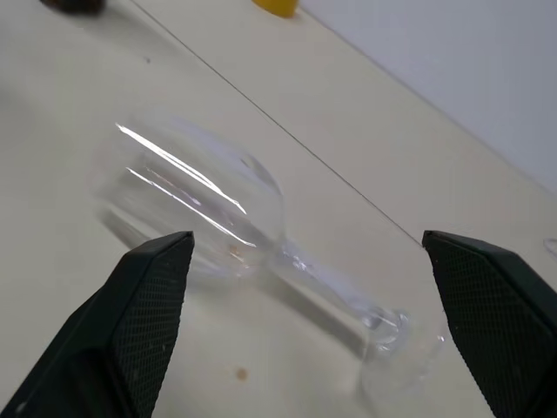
I want to know how far point (225, 73) is from the camera.
1. 0.721m 2. 1.493m 3. 3.092m 4. 0.348m
Answer:
4
How far back from the lens is point (338, 348)?
1. 0.190m 2. 0.069m 3. 0.314m 4. 0.115m
Answer:
1
Work out how much farther point (257, 367) lies from the camera than point (490, 246) does.
1. 0.087m 2. 0.048m
Answer:
1
Does point (153, 68) appear deeper in the image than point (168, 360)?
1. Yes 2. No
Answer:
1
How far apart are point (153, 68) and point (257, 367) in real space, point to point?
1. 0.258m 2. 0.415m
Answer:
1
